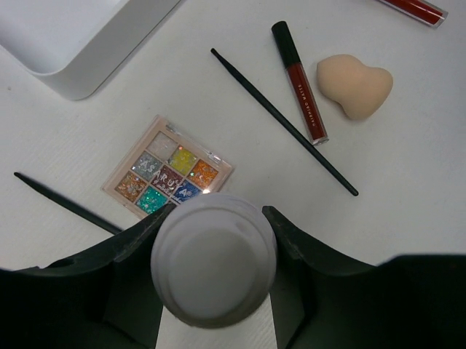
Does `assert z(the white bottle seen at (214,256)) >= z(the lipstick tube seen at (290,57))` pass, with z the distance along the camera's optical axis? no
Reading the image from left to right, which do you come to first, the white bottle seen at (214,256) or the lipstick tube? the white bottle
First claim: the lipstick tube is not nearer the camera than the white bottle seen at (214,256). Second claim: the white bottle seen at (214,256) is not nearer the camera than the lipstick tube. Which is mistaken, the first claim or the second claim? the second claim
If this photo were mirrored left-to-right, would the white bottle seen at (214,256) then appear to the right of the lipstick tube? yes
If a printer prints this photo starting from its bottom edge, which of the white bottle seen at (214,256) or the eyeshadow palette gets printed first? the white bottle
